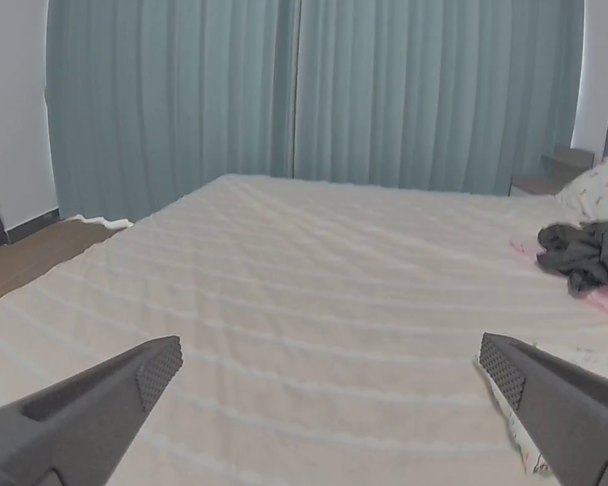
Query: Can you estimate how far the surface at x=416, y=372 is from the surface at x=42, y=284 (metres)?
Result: Looks like 0.753 metres.
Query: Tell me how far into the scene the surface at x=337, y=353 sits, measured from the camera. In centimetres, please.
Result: Somewhere near 50.2 centimetres.
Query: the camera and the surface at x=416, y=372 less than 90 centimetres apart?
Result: yes
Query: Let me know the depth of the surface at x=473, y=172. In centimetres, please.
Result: 161.8 centimetres from the camera.
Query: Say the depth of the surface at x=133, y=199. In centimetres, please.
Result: Maybe 186.0 centimetres.
